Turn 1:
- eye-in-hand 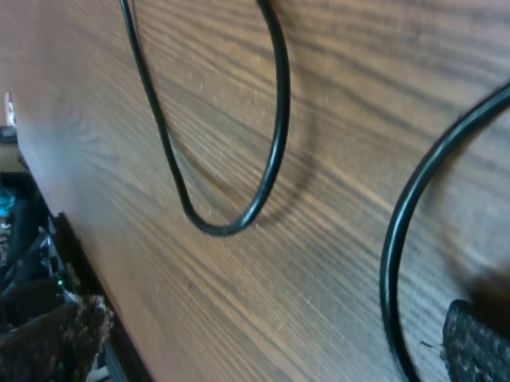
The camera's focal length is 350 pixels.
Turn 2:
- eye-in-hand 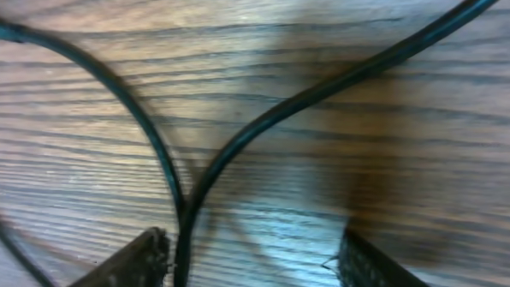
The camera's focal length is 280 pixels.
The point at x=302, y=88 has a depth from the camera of 0.088 m.
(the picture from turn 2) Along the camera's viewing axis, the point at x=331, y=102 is 0.087 m out.
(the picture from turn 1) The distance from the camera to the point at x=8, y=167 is 3.557 m.
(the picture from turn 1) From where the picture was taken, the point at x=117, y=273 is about 0.377 m away.
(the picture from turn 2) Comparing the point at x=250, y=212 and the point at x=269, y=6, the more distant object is the point at x=250, y=212.
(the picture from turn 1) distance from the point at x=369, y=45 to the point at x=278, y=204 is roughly 0.075 m
